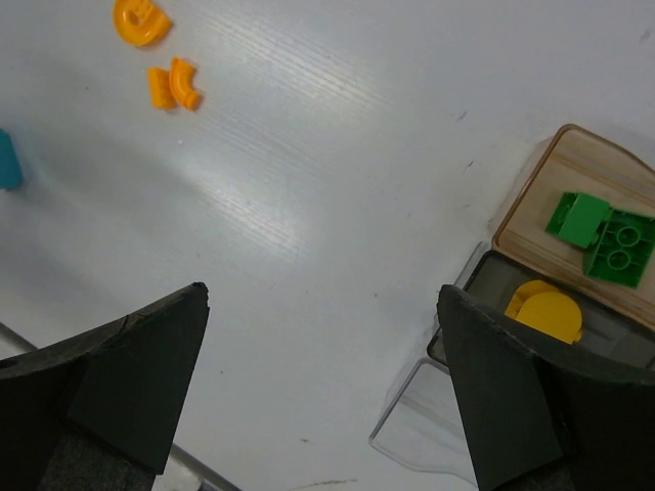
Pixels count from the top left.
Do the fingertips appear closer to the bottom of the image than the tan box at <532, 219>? Yes.
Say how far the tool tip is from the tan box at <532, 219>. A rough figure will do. ~207 millimeters.
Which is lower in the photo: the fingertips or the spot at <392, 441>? The spot at <392, 441>.
